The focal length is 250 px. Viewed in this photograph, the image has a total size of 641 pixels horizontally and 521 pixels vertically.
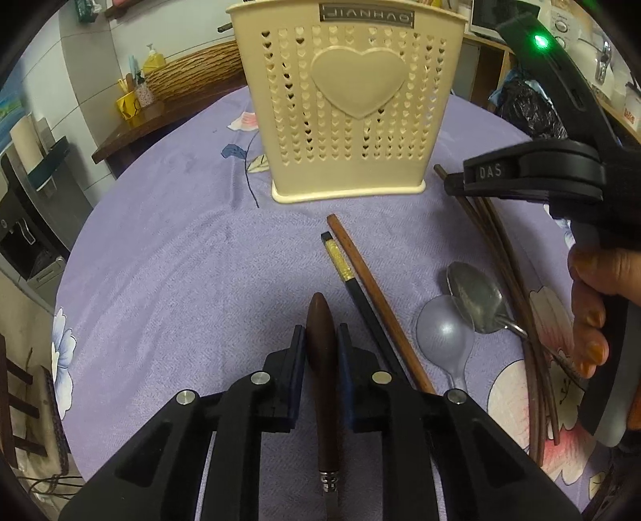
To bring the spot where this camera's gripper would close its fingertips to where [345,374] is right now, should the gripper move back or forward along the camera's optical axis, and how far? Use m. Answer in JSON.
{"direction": "back", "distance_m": 0.048}

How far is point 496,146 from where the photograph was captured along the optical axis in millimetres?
253

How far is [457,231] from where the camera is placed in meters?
0.169

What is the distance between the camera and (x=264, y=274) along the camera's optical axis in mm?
154

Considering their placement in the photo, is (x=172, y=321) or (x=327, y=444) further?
(x=172, y=321)

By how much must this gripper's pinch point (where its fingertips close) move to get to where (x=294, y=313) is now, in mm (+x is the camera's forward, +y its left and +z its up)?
(8, 15, 9)

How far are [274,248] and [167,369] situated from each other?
10.7 centimetres

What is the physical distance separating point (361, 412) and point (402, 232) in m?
0.134

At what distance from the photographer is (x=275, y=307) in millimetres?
141

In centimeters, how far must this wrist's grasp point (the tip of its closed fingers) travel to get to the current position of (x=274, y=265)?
5.4

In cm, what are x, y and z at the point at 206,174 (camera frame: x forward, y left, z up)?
(22.4, 12.0, 9.9)

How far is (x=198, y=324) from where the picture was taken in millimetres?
136

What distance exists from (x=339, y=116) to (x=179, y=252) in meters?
0.151

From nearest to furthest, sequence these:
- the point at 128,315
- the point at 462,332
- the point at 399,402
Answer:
the point at 399,402, the point at 462,332, the point at 128,315

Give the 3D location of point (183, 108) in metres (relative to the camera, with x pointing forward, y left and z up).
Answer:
(0.482, 0.372, 0.433)

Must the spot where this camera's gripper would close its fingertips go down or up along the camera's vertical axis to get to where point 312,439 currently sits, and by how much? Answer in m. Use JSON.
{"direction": "down", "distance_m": 0.049}

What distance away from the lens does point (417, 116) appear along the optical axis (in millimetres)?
134

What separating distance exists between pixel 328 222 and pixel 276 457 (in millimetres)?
152

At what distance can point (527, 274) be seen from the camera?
143 mm

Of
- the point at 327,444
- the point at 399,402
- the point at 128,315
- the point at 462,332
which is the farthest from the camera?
the point at 128,315

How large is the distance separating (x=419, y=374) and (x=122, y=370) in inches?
7.36

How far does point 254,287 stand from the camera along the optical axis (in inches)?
5.87

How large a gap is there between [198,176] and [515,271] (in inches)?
11.94

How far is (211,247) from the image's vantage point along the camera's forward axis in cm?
16.8

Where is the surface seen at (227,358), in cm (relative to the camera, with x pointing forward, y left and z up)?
(12.5, 5.2, -5.0)

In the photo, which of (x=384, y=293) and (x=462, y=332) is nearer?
(x=462, y=332)

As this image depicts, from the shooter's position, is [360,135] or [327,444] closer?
[327,444]
